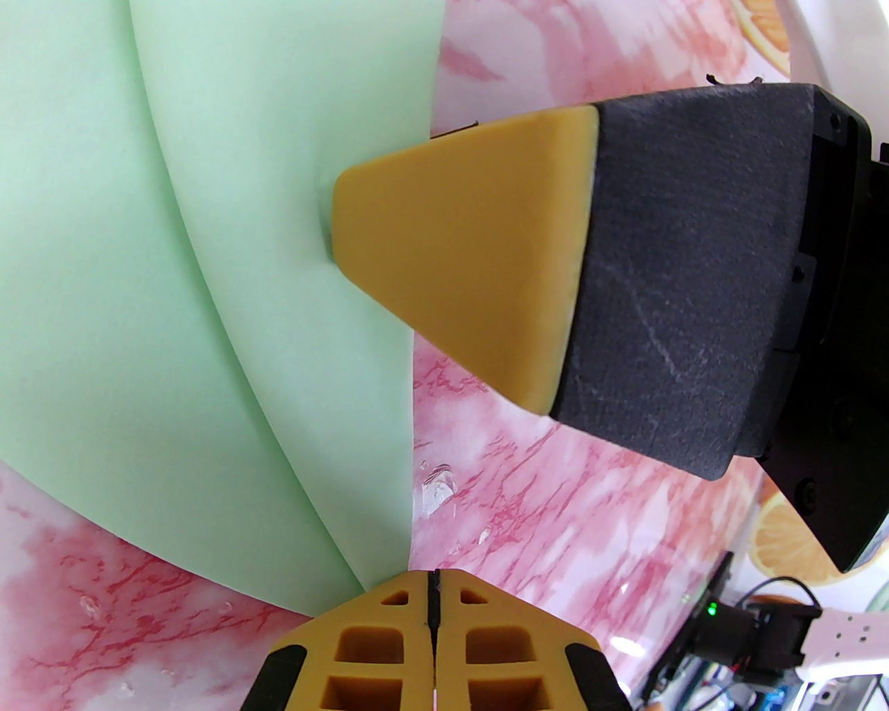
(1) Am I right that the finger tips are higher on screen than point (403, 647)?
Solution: Yes.
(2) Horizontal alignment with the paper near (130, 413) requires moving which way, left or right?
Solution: Pretty sure it's left.
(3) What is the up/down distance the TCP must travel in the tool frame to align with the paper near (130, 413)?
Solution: Looks like 4.9cm up.
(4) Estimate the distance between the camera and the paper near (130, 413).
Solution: It's about 5.7cm away.
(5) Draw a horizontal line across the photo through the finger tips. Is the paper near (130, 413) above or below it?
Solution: In the photo, the paper near (130, 413) is above the finger tips.
